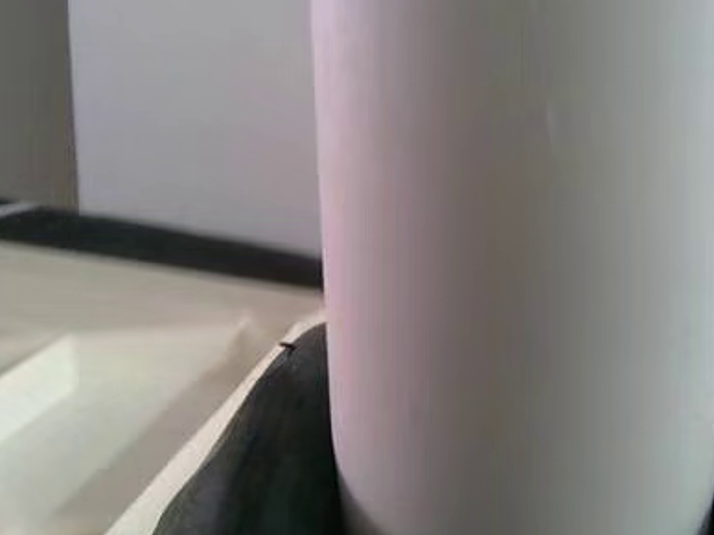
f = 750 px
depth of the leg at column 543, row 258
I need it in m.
around 0.053 m
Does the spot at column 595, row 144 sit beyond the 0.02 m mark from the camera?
yes
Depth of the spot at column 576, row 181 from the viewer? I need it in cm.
around 5.2 cm
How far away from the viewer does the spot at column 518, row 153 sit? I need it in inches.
around 2.1 in
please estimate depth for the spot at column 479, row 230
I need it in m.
around 0.054 m
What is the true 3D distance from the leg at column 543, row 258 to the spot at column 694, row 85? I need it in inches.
around 0.7 in
